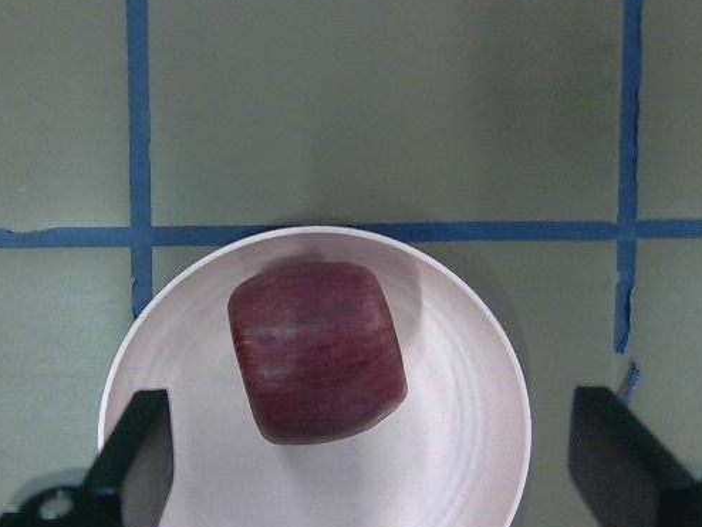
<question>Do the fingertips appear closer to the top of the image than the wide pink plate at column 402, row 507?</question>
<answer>Yes.</answer>
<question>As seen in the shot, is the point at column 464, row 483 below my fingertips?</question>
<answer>Yes.</answer>
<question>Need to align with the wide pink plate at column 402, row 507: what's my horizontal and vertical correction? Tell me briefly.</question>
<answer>Correction is 2.5 cm to the right and 12.0 cm down.</answer>
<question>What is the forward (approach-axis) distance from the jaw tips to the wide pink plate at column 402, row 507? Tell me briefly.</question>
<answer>14.6 cm in the pointing direction.</answer>
